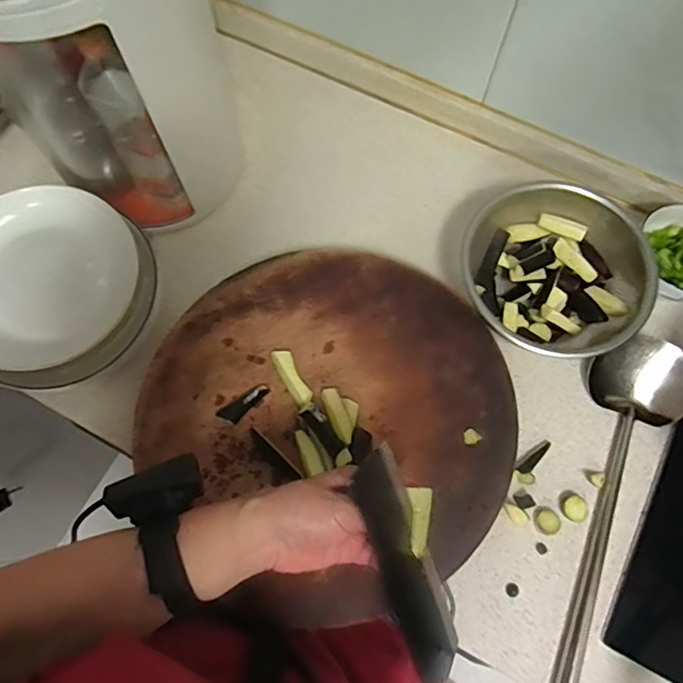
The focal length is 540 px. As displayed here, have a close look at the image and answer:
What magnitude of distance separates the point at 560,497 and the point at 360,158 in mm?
469

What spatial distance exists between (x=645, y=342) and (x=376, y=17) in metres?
0.489

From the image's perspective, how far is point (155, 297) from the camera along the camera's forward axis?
0.582m

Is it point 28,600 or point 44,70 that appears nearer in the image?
point 28,600

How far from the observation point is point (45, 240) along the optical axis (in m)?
0.578

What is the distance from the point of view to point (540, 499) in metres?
0.578

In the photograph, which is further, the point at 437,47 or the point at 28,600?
the point at 437,47

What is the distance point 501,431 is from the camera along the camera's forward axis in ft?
1.851

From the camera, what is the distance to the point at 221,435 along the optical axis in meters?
0.560

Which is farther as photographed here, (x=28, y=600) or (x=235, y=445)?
(x=235, y=445)

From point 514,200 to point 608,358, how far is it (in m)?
0.215

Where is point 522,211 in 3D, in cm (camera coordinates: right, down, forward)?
(21.7, -15.6, 64.8)

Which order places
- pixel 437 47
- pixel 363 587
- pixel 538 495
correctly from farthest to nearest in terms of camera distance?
1. pixel 437 47
2. pixel 538 495
3. pixel 363 587

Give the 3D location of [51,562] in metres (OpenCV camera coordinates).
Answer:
(-0.191, 0.146, 0.356)

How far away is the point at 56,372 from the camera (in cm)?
53.6

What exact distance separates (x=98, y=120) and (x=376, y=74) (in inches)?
13.84

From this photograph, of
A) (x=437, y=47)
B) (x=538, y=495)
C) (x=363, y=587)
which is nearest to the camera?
(x=363, y=587)

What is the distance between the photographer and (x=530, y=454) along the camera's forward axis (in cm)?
59.4

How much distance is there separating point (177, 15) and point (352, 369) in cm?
37.4

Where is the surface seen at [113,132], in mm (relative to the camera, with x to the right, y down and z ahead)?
(-243, -223, 574)

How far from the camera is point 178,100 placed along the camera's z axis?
0.549 metres

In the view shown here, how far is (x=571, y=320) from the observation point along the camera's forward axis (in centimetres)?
61.5

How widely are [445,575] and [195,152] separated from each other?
1.698ft
